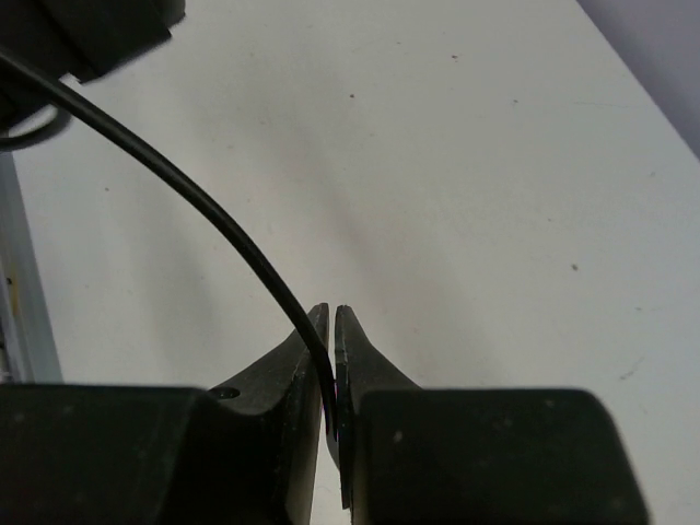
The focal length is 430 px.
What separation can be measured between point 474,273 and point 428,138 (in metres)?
0.160

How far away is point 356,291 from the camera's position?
15.99 inches

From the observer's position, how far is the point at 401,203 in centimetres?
44.1

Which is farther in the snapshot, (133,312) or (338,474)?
(133,312)

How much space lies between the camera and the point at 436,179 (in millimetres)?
454

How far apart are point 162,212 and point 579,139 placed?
461 mm

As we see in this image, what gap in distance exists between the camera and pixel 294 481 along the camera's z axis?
65 millimetres

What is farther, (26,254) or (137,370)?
(26,254)

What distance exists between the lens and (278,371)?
0.288 ft

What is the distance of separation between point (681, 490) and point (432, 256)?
297mm

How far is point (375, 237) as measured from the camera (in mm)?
426

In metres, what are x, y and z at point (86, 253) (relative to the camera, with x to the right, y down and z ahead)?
(-0.246, -0.015, 0.397)

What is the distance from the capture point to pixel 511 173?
463mm

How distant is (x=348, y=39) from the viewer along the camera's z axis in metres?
0.509

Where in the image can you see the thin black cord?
[161, 162]

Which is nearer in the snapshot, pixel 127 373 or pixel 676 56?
pixel 127 373

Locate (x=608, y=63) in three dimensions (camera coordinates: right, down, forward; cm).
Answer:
(32.3, -25.6, 52.8)

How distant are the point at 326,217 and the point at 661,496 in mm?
389
